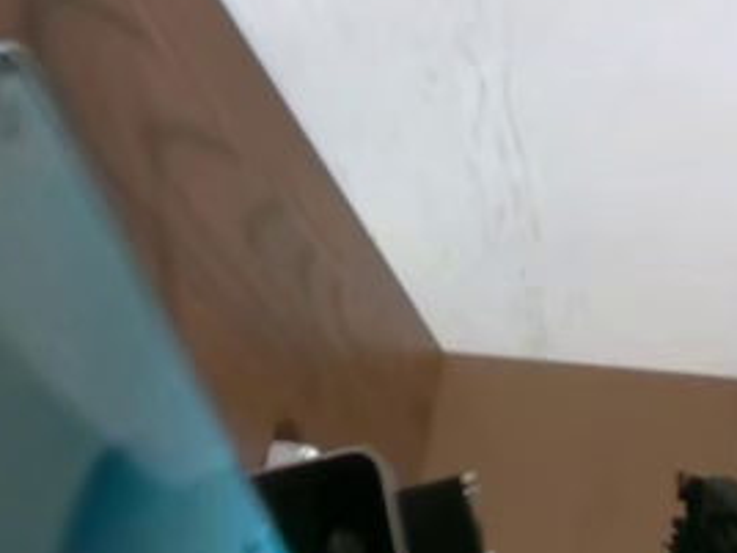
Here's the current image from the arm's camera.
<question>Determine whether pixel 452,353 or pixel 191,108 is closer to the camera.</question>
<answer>pixel 191,108</answer>
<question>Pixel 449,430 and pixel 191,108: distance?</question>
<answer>674 millimetres</answer>
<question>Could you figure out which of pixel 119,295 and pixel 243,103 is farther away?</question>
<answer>pixel 243,103</answer>
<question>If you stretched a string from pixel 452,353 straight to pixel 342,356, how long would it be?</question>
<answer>363 millimetres</answer>
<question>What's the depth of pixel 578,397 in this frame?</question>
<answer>1048 millimetres</answer>
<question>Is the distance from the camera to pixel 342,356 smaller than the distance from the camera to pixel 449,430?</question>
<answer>yep</answer>
